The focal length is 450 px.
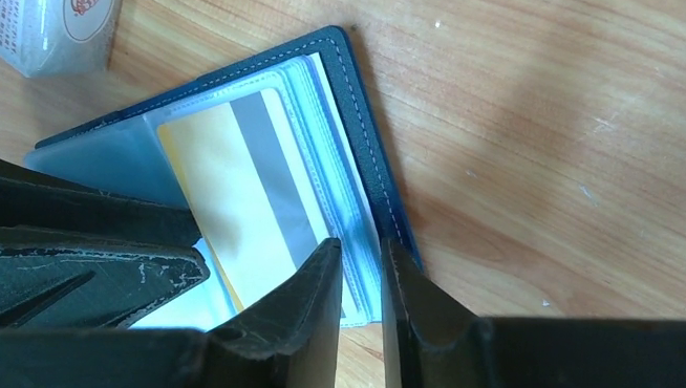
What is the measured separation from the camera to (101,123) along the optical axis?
0.186 m

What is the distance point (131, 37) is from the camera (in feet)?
0.557

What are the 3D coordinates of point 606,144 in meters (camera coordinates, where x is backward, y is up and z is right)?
(-0.120, 0.014, 0.072)

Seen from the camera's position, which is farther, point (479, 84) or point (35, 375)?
point (479, 84)

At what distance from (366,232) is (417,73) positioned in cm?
5.4

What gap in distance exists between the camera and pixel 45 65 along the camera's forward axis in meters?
0.156

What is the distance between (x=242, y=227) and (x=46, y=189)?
69 mm

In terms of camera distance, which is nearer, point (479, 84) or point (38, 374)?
point (38, 374)

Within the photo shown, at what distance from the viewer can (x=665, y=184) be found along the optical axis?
117mm

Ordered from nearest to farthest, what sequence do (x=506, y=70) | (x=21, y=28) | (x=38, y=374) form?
(x=38, y=374) < (x=506, y=70) < (x=21, y=28)

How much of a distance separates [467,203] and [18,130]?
20.8 cm

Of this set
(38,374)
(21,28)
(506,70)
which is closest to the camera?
(38,374)

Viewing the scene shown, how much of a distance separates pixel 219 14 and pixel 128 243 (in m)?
0.082

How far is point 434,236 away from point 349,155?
4.0cm

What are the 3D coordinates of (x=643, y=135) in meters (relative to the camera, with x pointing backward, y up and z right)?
(-0.115, 0.015, 0.080)

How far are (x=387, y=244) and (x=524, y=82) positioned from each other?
0.197 feet

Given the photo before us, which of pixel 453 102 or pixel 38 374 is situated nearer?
pixel 38 374

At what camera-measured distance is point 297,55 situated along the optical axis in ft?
0.464

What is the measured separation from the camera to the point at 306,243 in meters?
0.160

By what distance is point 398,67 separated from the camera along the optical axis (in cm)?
13.5

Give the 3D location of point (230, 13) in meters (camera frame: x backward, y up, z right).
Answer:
(-0.150, 0.060, -0.037)

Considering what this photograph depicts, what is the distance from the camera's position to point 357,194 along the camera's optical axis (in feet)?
0.483

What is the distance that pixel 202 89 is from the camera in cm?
15.9
